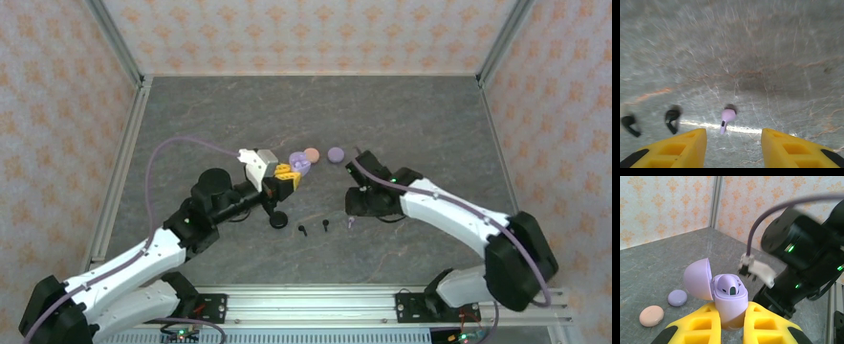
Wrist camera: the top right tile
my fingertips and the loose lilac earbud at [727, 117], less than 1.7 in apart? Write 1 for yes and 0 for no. 0
